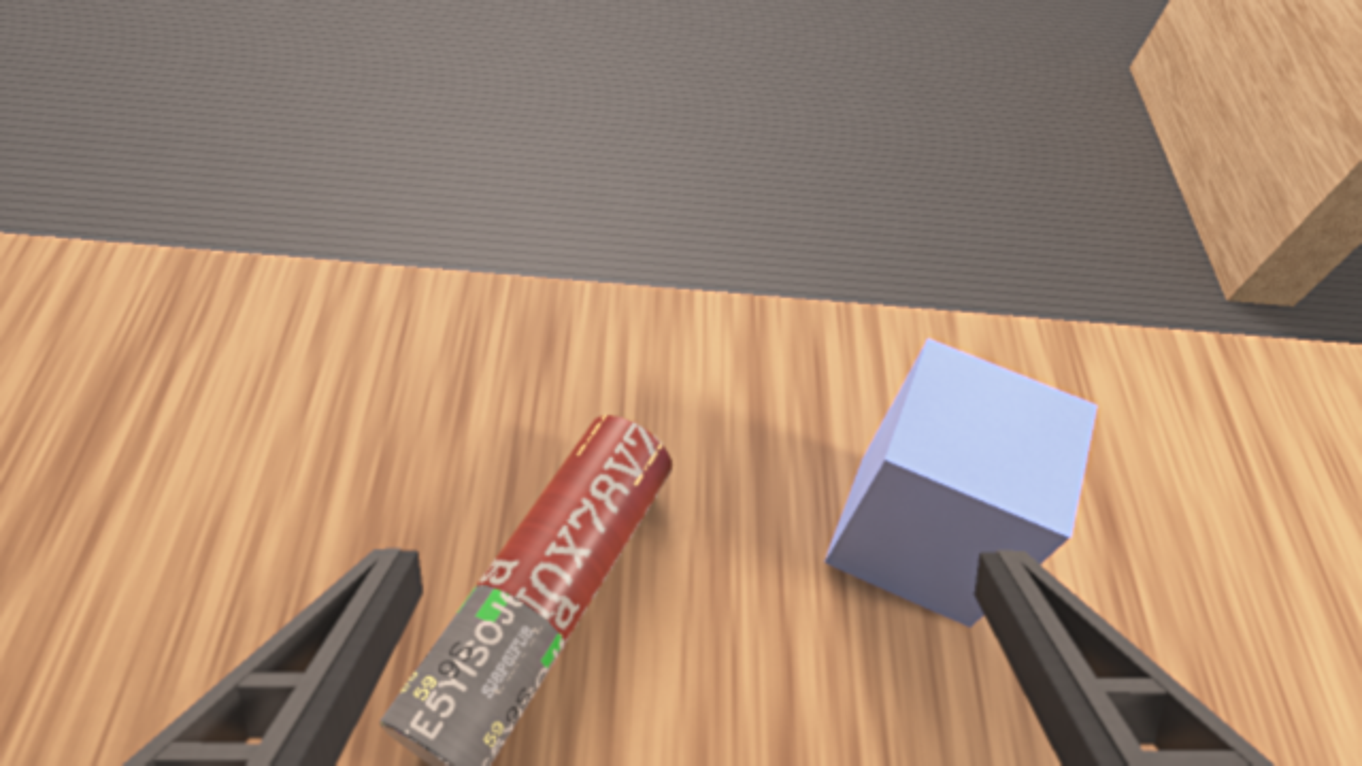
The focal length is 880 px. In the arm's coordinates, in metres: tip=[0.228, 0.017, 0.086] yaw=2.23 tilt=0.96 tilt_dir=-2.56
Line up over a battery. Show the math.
Battery: at (530, 598)
Spot straight below the gripper: (659, 700)
Gap right in the image: about -0.023 m
Gap up in the image: about 0.010 m
Image right, in the arm's axes = (cos(yaw), sin(yaw)) = (cos(2.23), sin(2.23)) = (-0.612, 0.790)
Image up, in the arm's axes = (-sin(yaw), cos(yaw)) = (-0.790, -0.612)
Move = gap right * image right + gap up * image up = -0.023 * (-0.612, 0.790) + 0.010 * (-0.790, -0.612) = (0.006, -0.024) m
Target = tip + move = (0.228, 0.017) + (0.006, -0.024) = (0.234, -0.007) m
Distance to move = sqrt(0.006^2 + (-0.024)^2) = 0.025 m
Lined up before the move (within 0.02 m)? 0.025 >= 0.02, so no
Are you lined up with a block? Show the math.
Block: at (962, 479)
Spot straight below the gripper: (659, 700)
Gap right in the image: about 0.044 m
Gap up in the image: about 0.024 m
Image right, in the arm's axes = (cos(yaw), sin(yaw)) = (cos(2.23), sin(2.23)) = (-0.612, 0.790)
Image up, in the arm's axes = (-sin(yaw), cos(yaw)) = (-0.790, -0.612)
Move = gap right * image right + gap up * image up = 0.044 * (-0.612, 0.790) + 0.024 * (-0.790, -0.612) = (-0.046, 0.020) m
Target = tip + move = (0.228, 0.017) + (-0.046, 0.020) = (0.182, 0.037) m
Distance to move = sqrt((-0.046)^2 + 0.020^2) = 0.050 m
Lined up (within 0.02 m)? 0.050 >= 0.02, so no
